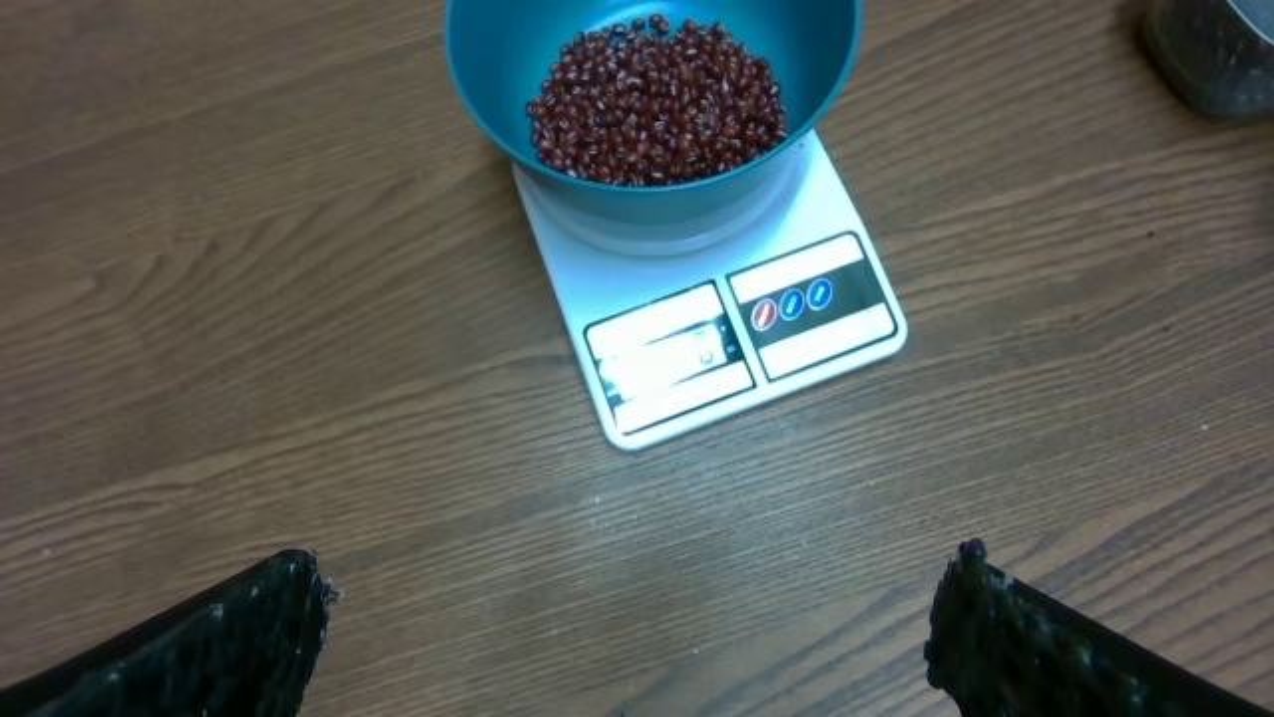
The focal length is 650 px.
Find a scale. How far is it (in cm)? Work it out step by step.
Location: (723, 311)
Opposite edges: (561, 313), (854, 211)
Size in pixels = √((854 - 561)² + (313 - 211)²) = 310 px
Actual size ≈ 15.2 cm
Depth = focal length · actual size / size in pixels = 650 · 15.2 / 310 = 31.9 cm
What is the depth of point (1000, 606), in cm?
8.0
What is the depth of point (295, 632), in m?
0.088
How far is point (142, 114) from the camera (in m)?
0.385
